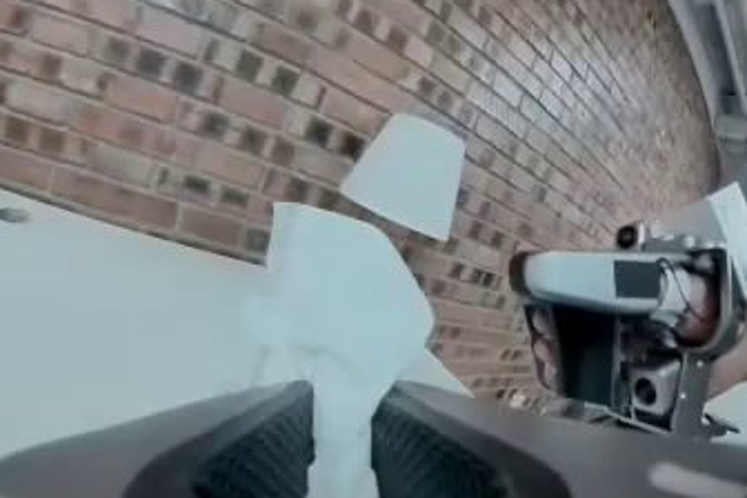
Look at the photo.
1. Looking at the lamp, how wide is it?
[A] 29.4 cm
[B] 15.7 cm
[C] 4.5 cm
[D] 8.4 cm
B
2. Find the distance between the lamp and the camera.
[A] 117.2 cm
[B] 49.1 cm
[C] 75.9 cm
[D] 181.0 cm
B
